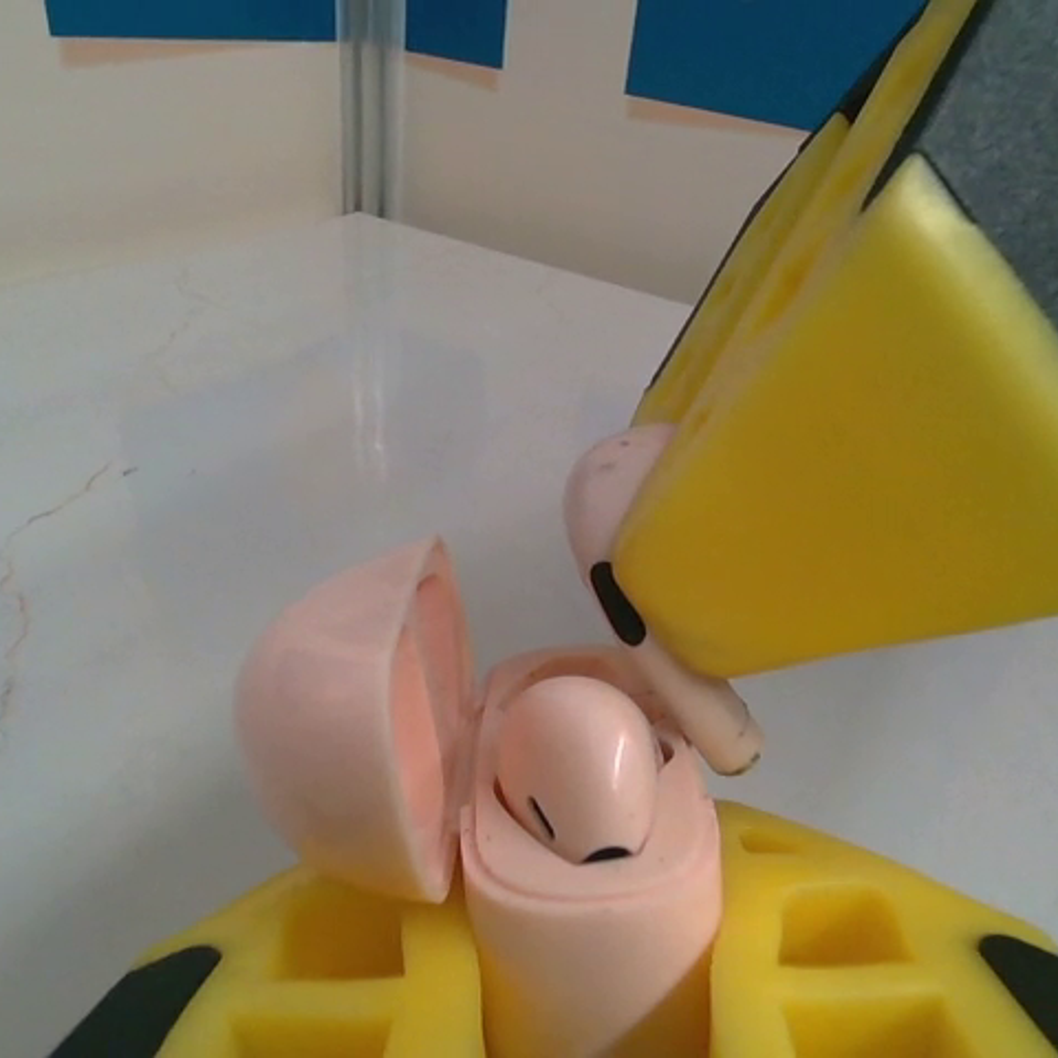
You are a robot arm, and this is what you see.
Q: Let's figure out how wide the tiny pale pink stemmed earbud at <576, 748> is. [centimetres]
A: ~1.3 cm.
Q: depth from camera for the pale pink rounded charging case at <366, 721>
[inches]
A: ~2.4 in.
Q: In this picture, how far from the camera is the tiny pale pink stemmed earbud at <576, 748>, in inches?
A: ~2.6 in.
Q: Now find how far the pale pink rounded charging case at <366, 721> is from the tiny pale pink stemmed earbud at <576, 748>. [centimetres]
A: ~1.6 cm.
